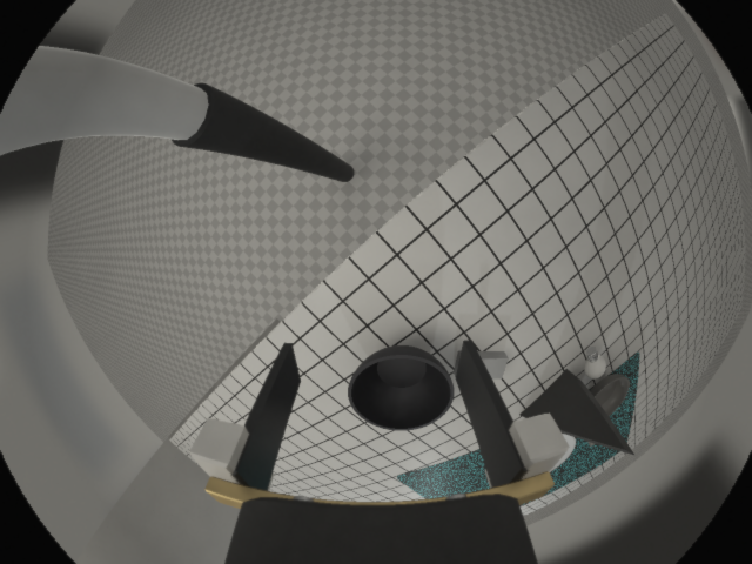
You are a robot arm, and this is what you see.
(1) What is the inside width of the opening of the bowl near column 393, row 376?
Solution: 108 millimetres
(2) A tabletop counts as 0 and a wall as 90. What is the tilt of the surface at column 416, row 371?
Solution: 0 degrees
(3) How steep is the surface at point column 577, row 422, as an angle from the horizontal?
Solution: 90 degrees
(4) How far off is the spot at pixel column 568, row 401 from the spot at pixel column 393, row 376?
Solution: 251 millimetres
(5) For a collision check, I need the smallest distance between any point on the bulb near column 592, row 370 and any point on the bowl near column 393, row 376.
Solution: 211 millimetres
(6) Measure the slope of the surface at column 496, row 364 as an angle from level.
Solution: 3 degrees
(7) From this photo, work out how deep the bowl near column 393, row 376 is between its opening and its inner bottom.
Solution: 52 millimetres
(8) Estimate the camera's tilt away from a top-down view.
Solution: 19 degrees
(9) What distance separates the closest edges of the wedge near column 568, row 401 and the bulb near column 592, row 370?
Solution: 14 millimetres
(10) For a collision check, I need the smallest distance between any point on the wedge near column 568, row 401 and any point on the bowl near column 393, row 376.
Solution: 165 millimetres
